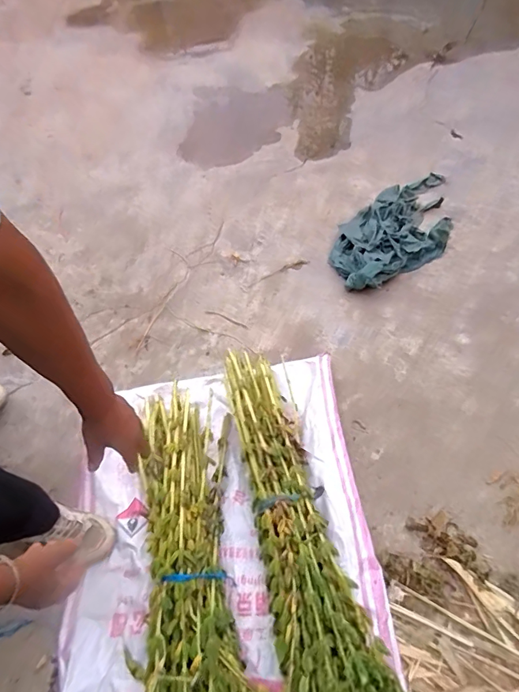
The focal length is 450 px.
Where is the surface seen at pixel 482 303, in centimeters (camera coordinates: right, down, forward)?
(60.3, -11.6, 120.7)

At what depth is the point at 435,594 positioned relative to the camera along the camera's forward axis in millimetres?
845

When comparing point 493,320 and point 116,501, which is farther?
point 493,320

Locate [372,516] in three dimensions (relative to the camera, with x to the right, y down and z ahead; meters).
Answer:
(0.236, 0.356, 0.930)

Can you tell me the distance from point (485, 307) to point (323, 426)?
1.908 feet

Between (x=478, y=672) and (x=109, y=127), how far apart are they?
6.859ft

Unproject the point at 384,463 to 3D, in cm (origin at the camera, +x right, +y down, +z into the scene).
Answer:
(28.0, 26.2, 99.8)

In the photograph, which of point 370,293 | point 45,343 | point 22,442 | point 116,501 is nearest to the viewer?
point 45,343

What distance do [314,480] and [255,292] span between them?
0.584 meters

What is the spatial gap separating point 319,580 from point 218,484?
0.286 m

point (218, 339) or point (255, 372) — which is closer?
point (255, 372)

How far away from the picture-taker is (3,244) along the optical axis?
354mm

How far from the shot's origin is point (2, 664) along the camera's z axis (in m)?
0.833

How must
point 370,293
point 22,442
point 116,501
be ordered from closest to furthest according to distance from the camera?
point 116,501, point 22,442, point 370,293

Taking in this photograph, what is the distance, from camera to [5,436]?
3.619 feet

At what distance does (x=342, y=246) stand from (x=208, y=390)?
1.975 ft

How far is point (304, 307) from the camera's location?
1248mm

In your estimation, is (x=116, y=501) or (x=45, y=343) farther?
(x=116, y=501)

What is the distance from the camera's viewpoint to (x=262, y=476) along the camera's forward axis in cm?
88.6

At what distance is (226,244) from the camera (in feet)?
4.559

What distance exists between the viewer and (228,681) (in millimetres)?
727

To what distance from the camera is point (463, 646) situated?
0.794m

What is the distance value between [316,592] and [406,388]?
0.535 meters
